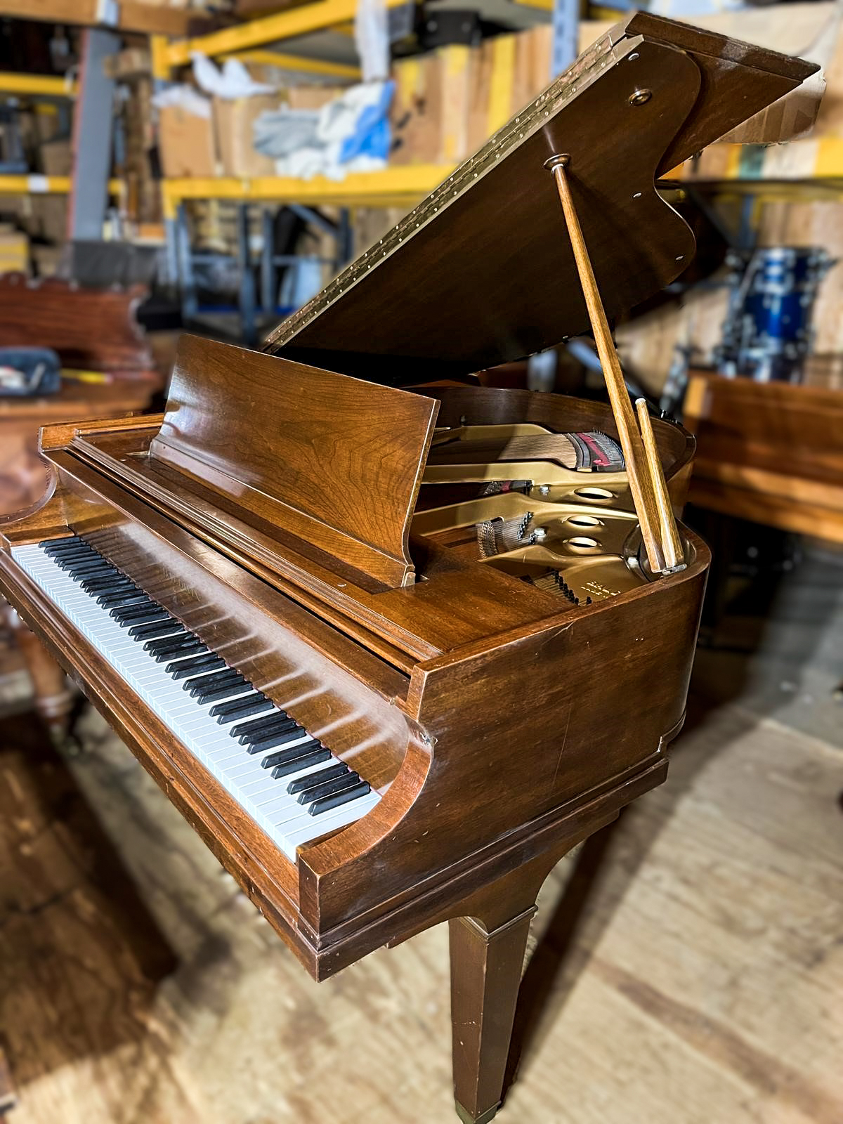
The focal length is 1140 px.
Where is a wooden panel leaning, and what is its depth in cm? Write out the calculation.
Pixel: (312, 451)
Edges: (172, 379), (410, 509)
Apparent size = sqrt((410 - 172)^2 + (509 - 379)^2) = 271 px
Real size ≈ 51.2 cm
Distance from the camera = focal length * real size / apparent size = 1140 * 51.2 / 271 = 215.4 cm
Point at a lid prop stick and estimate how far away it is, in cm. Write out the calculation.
Pixel: (616, 385)
Edges: (556, 159), (663, 567)
Apparent size = sqrt((663 - 556)^2 + (567 - 159)^2) = 422 px
Real size ≈ 76.5 cm
Distance from the camera = focal length * real size / apparent size = 1140 * 76.5 / 422 = 206.7 cm
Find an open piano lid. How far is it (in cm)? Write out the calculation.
Pixel: (516, 219)
Edges: (327, 368), (759, 48)
Apparent size = sqrt((759 - 327)^2 + (368 - 48)^2) = 538 px
Real size ≈ 102.9 cm
Distance from the camera = focal length * real size / apparent size = 1140 * 102.9 / 538 = 218.0 cm
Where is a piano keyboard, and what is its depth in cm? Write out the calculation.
Pixel: (204, 698)
Edges: (18, 546), (342, 826)
Apparent size = sqrt((342 - 18)^2 + (826 - 546)^2) = 428 px
Real size ≈ 75.5 cm
Distance from the camera = focal length * real size / apparent size = 1140 * 75.5 / 428 = 201.1 cm
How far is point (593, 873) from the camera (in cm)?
311.0
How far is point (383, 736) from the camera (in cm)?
179.9
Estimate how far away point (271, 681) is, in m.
2.020
